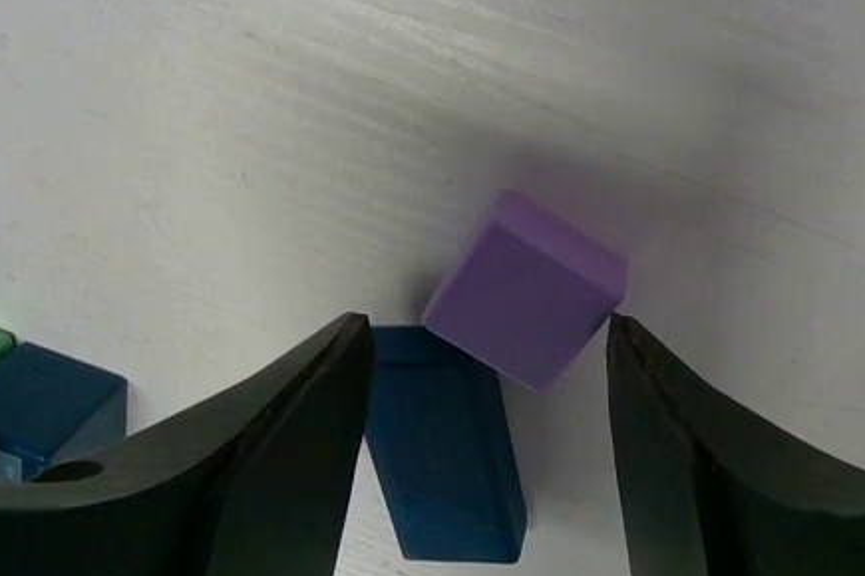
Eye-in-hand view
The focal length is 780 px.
Input: To grasp the purple cube @ (535, 285), what opening width is needed? Tell me briefly.
Output: 2.9 cm, roughly.
Input: The blue block @ (438, 439) — how wide is it in reality? Tell me briefly.
Output: Somewhere near 3.2 cm.
Input: Taking depth into account, what's the distance between the purple cube @ (535, 285) and the blue block @ (438, 439)? Tell me briefly.
Output: Straight line: 4.7 cm.
Input: I want to know how far the blue block @ (438, 439) is from the camera. Tell me briefly.
Output: 17.1 cm, roughly.
